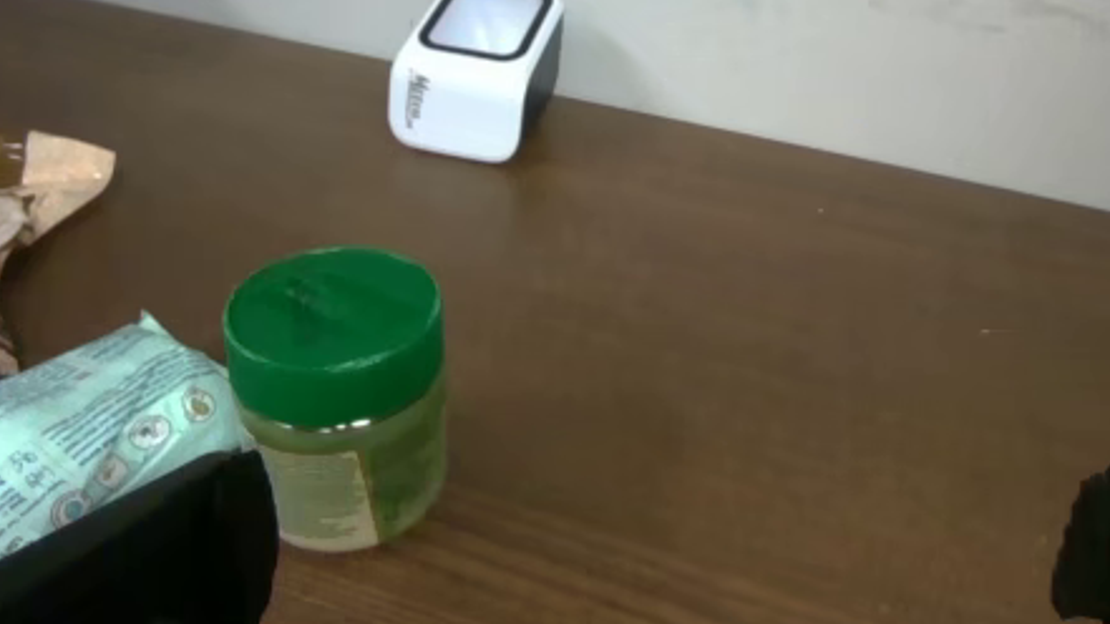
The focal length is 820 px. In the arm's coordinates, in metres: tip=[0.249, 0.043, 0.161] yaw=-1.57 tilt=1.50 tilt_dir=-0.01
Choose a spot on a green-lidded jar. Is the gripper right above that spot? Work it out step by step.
Green-lidded jar: at (333, 313)
Going straight down, the gripper lands: below the image
Gap right in the image ~ -0.094 m
Gap up in the image ~ 0.143 m
Image right, in the arm's axes = (cos(yaw), sin(yaw)) = (cos(-1.57), sin(-1.57)) = (0.001, -1.000)
Image up, in the arm's axes = (-sin(yaw), cos(yaw)) = (1.000, 0.001)
Move = gap right * image right + gap up * image up = -0.094 * (0.001, -1.000) + 0.143 * (1.000, 0.001) = (0.143, 0.094) m
Target = tip + move = (0.249, 0.043) + (0.143, 0.094) = (0.392, 0.137) m
Length of the move = sqrt(0.143**2 + 0.094**2) = 0.171 m
Lined up (within 0.02 m)? 0.171 >= 0.02, so no
